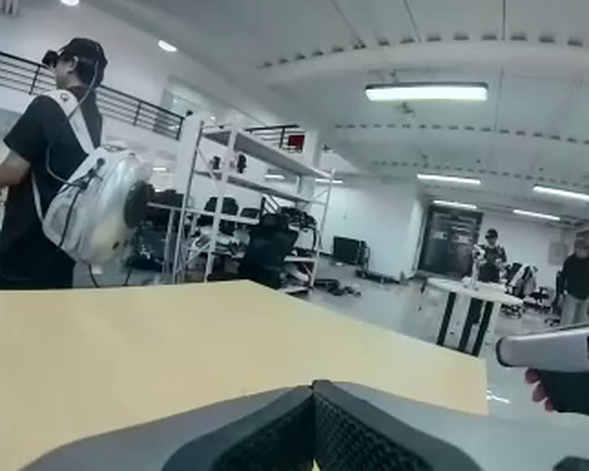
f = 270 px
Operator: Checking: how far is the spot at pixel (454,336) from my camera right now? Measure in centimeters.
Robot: 300.9 cm
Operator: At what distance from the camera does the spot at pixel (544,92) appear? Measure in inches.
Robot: 79.3 in
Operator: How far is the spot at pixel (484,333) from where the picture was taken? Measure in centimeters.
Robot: 249.1 cm
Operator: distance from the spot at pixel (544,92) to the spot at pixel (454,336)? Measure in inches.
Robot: 116.9 in
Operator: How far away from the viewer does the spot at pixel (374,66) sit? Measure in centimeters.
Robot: 235.4 cm
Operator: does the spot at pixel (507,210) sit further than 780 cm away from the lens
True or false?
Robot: False
